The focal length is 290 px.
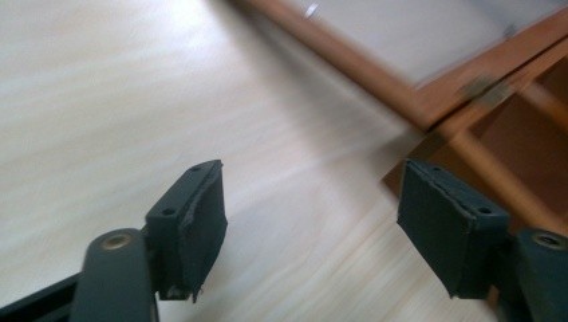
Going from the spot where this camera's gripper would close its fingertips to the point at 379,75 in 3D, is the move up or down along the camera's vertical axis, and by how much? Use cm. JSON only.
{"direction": "up", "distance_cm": 4.8}

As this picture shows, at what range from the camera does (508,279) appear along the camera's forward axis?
0.204ft

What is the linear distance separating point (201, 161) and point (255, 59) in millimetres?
83

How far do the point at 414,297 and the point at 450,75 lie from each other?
0.11 metres

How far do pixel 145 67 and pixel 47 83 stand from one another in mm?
48

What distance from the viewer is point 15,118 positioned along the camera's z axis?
0.445 ft

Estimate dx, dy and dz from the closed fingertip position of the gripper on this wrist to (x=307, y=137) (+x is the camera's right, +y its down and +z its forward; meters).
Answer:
(0.004, -0.021, 0.053)

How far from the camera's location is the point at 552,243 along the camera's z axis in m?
0.06

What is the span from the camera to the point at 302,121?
0.17m

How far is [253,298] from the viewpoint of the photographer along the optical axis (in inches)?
4.71

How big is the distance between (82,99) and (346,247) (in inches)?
5.98

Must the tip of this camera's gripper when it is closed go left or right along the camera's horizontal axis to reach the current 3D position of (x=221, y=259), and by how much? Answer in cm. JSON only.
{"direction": "left", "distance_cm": 3.6}

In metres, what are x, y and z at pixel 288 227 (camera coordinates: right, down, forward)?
(0.002, 0.031, 0.138)

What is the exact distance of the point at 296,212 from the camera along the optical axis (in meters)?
0.14

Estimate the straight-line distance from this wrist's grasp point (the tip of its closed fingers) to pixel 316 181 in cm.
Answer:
4.0

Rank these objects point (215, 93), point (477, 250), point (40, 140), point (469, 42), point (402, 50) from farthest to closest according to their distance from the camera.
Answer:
1. point (469, 42)
2. point (402, 50)
3. point (215, 93)
4. point (40, 140)
5. point (477, 250)

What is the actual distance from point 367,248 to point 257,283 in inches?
2.18

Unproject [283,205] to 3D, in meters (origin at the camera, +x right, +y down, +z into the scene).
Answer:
(0.000, 0.022, 0.143)

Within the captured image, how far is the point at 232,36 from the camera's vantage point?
19.6 centimetres

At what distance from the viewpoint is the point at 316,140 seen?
6.57 inches

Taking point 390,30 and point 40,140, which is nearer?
point 40,140

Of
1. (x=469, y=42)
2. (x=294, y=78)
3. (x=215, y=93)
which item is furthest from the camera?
(x=469, y=42)

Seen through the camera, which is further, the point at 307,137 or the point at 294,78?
the point at 294,78

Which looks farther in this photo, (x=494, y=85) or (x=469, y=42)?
(x=469, y=42)

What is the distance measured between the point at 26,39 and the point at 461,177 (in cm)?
22.6

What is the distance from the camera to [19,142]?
131 millimetres

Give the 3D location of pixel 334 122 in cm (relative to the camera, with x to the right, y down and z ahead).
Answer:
(3.0, -2.3, 17.6)
